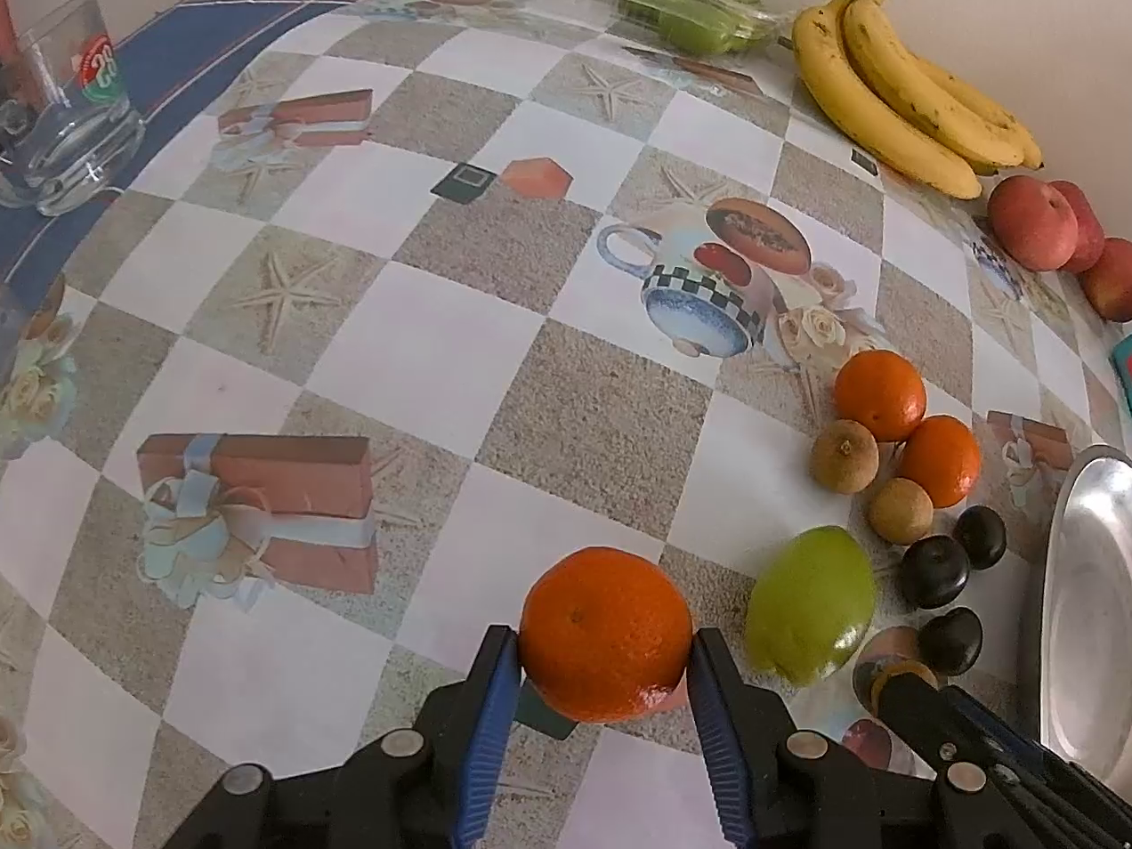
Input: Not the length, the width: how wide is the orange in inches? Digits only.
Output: 1.5
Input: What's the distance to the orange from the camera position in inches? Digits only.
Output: 4.2
